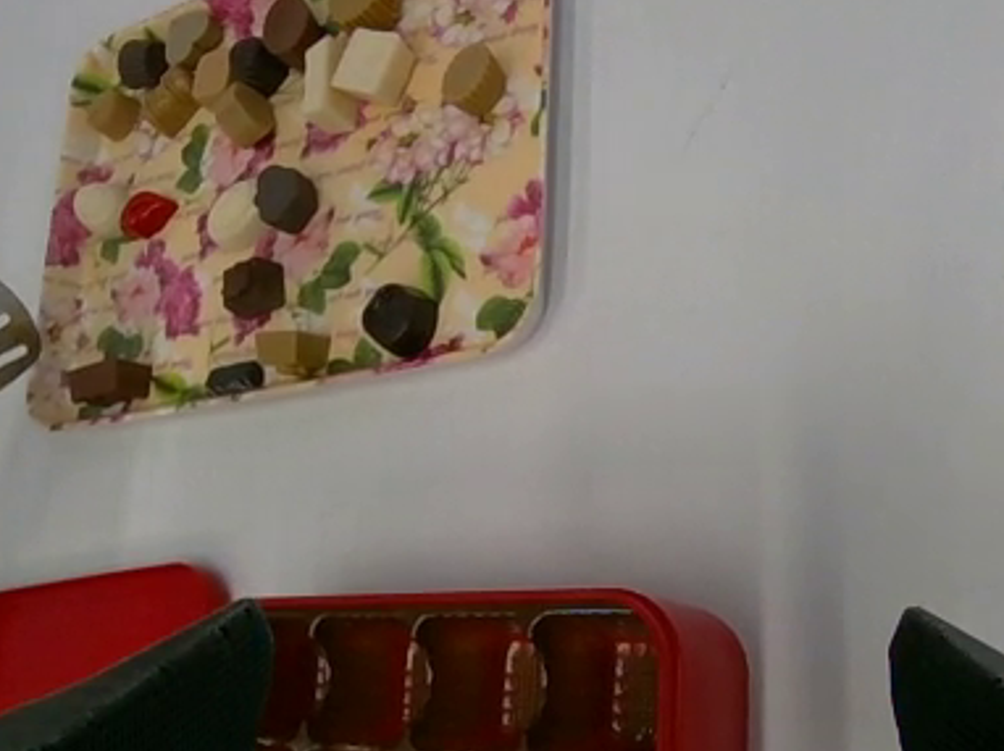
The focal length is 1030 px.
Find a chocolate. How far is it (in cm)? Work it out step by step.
Position in the image: (400, 319)
Edges: (372, 301), (433, 338)
Size in pixels = sqrt((433 - 372)^2 + (338 - 301)^2) = 71 px
Physical size: about 2.8 cm
Depth = focal length * physical size / size in pixels = 1030 * 2.8 / 71 = 40.6 cm
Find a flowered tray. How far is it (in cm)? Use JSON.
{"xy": [429, 187], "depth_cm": 41.7}
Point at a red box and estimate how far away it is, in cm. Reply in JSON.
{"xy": [676, 668], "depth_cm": 27.5}
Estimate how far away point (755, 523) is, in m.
0.328
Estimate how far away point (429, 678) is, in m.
0.324
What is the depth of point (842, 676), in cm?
30.6
